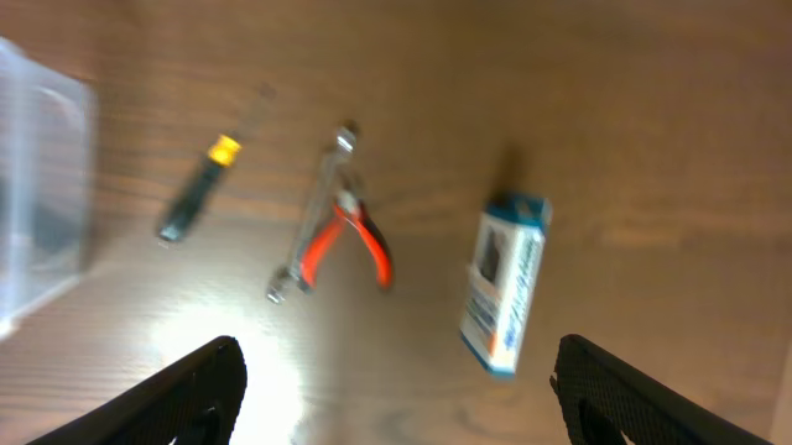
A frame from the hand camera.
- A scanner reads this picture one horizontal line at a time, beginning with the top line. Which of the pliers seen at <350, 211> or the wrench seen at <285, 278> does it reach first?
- the pliers
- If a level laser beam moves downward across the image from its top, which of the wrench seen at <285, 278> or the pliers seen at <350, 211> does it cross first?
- the pliers
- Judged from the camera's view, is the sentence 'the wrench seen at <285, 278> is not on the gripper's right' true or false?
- true
